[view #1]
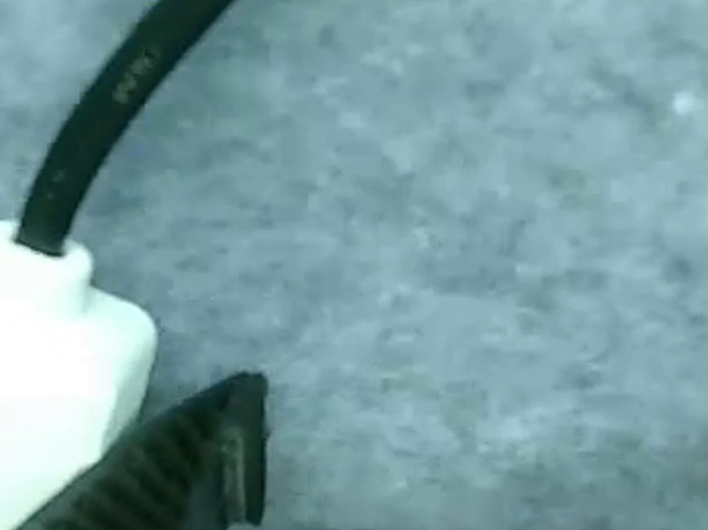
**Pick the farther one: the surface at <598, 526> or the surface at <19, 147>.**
the surface at <598, 526>

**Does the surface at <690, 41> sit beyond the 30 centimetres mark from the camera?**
no

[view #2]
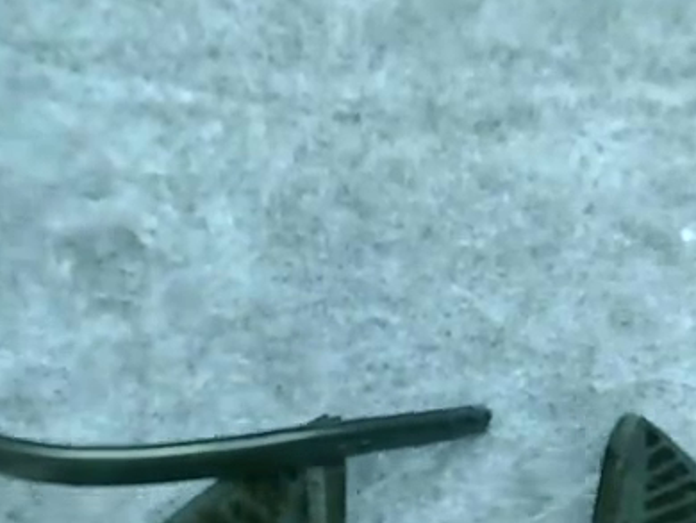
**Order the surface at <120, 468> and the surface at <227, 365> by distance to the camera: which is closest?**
the surface at <120, 468>

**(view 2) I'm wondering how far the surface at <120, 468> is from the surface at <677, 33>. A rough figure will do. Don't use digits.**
eleven centimetres

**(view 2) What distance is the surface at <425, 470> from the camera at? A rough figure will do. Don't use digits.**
thirteen centimetres

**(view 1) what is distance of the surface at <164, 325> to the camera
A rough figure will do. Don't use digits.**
twelve centimetres

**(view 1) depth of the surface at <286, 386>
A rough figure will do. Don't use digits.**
twelve centimetres

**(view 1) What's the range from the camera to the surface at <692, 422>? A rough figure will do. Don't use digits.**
thirteen centimetres

